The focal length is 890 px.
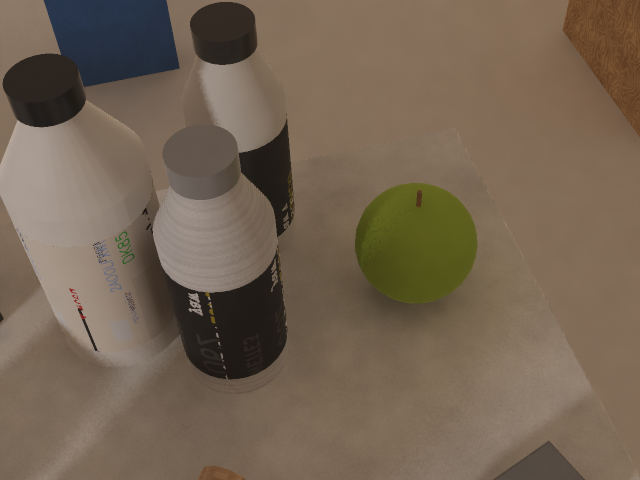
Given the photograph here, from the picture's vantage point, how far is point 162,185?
1.643 meters

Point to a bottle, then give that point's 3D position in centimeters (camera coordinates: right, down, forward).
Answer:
(221,263), at (-4.1, 1.0, 37.0)

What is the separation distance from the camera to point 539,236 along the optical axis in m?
1.536

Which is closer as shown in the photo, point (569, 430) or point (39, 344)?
point (569, 430)

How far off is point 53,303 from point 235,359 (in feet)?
0.307

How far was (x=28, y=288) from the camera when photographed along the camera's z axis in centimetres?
49.7

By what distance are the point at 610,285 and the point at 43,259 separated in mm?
1227

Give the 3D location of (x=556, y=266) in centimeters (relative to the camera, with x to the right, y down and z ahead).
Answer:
(39.7, 4.4, 149.3)

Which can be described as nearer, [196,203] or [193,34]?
[196,203]

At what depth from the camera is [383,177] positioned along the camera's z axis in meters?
0.542

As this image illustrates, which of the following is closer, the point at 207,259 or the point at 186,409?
the point at 207,259

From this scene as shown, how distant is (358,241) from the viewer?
46.2cm

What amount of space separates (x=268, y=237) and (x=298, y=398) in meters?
0.105

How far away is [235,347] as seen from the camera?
1.366 feet

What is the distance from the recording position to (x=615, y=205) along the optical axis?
157.5 cm

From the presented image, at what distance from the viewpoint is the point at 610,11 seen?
5.511 ft

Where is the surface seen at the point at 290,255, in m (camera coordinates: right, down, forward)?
(-0.017, 0.009, 0.506)

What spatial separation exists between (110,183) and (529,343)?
0.752 ft
